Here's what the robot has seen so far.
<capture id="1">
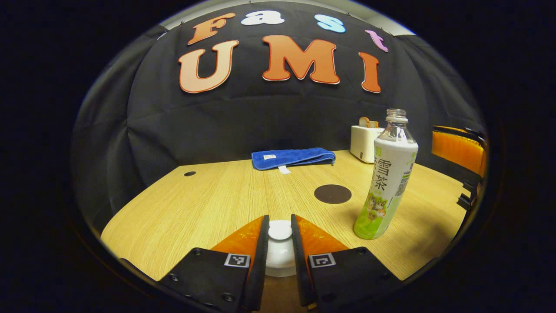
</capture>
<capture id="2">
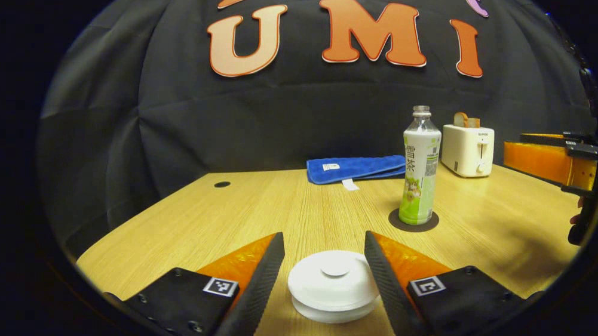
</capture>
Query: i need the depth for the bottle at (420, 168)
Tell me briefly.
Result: 24.3 cm or so.
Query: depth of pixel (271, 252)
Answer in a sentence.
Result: Its depth is about 11.8 cm.
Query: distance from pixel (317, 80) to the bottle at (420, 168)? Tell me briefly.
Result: Approximately 48.4 cm.
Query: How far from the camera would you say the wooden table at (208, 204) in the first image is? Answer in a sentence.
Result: I'd say 30.9 cm.
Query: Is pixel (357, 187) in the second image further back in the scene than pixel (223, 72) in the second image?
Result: nope
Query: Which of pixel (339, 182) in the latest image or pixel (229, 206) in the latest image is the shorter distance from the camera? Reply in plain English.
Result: Pixel (229, 206) in the latest image, by the look of it.
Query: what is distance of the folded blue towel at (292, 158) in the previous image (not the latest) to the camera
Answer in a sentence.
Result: It's roughly 58.8 cm from the lens.
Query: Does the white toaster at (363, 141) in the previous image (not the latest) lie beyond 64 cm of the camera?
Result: nope
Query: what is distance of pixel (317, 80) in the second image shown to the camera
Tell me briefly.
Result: About 57.3 cm.
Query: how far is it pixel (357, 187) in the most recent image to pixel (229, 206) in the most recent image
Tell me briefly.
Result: Around 34.5 cm.
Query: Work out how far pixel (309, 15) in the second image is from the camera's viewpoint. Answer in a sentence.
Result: Pixel (309, 15) in the second image sits about 47.2 cm away.
